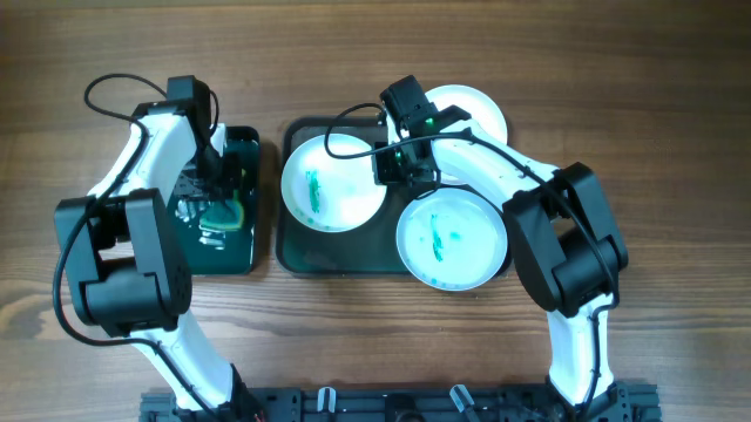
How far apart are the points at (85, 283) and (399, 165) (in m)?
0.47
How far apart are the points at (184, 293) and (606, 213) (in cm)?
41.6
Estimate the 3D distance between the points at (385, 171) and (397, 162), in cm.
2.7
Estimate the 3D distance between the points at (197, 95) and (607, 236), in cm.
56.7
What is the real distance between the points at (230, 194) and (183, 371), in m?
0.32
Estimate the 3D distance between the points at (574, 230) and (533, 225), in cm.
6.9
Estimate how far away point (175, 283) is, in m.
0.50
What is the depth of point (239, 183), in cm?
82.8
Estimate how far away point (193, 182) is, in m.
0.80
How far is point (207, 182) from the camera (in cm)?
79.9
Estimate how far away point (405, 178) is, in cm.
85.3
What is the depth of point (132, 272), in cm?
49.4
